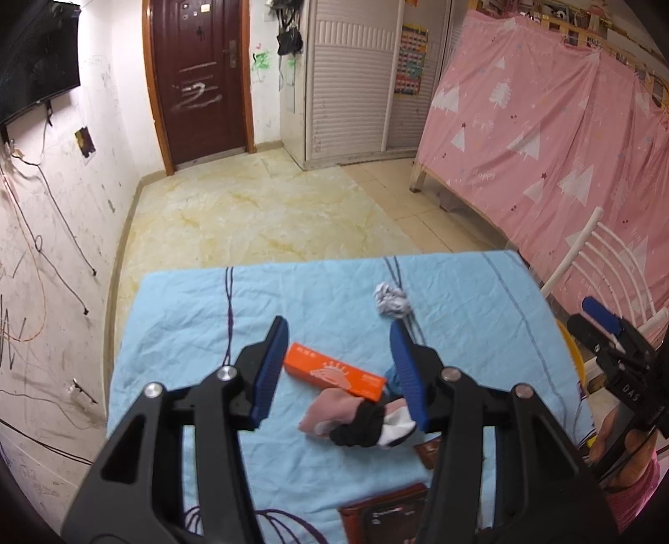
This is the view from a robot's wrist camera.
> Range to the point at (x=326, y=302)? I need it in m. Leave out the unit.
0.284
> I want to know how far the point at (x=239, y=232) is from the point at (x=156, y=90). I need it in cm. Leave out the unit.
153.3
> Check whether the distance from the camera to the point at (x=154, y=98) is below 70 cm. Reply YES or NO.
NO
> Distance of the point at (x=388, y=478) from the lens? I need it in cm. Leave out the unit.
16.1
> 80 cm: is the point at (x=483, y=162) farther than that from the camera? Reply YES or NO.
YES
